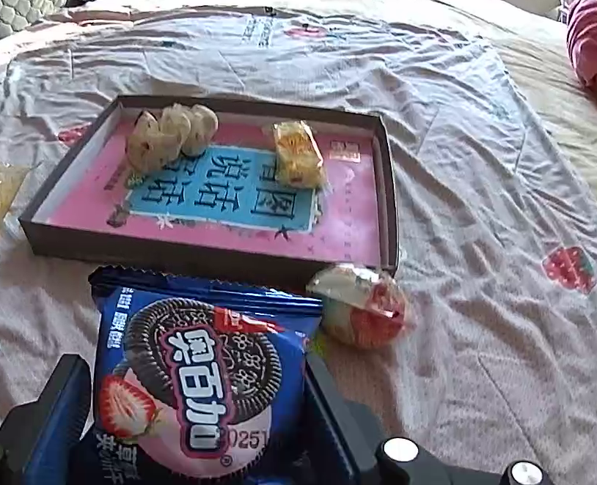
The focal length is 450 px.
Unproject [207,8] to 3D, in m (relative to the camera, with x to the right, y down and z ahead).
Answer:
(-0.167, -0.492, 0.841)

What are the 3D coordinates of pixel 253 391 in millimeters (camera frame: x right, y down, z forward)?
(-9, 34, 100)

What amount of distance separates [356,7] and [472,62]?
399 mm

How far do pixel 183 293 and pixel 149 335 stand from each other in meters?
0.02

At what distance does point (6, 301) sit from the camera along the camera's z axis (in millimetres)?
286

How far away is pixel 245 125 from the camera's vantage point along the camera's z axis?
1.617 feet

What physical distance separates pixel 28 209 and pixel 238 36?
1.719 ft

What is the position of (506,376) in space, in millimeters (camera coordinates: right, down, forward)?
(149, 90, 281)

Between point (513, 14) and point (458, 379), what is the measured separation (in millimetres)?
1424

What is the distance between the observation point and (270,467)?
93 mm

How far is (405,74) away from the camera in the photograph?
635mm

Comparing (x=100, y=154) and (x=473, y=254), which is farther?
(x=100, y=154)

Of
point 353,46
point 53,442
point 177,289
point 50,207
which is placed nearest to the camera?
point 53,442

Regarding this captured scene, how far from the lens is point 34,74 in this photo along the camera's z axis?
58.7 centimetres

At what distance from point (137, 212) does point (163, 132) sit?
91mm

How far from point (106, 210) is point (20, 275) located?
100 mm

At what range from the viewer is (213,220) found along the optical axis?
0.38 m

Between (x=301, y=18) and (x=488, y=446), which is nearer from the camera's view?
(x=488, y=446)

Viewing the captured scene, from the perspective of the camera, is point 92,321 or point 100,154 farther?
point 100,154

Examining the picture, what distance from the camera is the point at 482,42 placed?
85.4 cm

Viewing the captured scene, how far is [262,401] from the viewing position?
9.9cm

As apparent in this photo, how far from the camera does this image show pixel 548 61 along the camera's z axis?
870 millimetres

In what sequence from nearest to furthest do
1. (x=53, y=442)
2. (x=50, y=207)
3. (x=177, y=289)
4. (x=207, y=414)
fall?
(x=53, y=442)
(x=207, y=414)
(x=177, y=289)
(x=50, y=207)
